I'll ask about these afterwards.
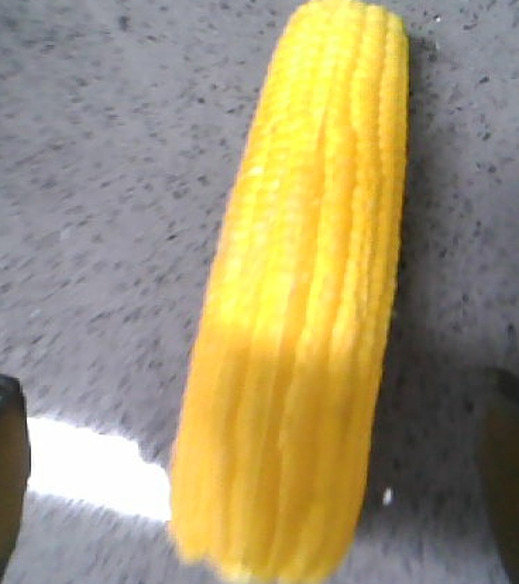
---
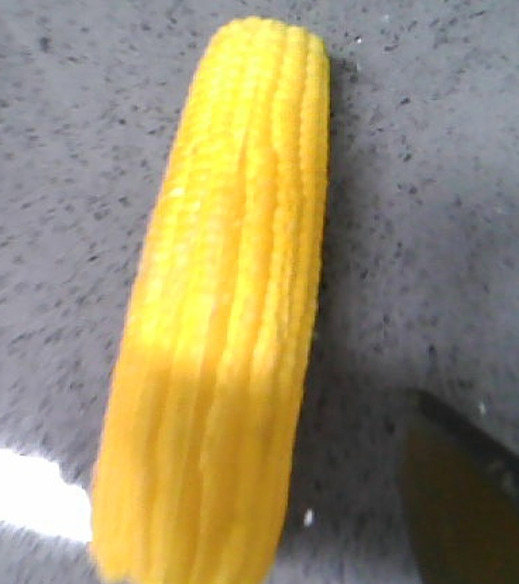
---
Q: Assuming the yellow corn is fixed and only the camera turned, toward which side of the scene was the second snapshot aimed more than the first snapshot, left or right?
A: right
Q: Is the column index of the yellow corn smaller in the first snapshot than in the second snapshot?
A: no
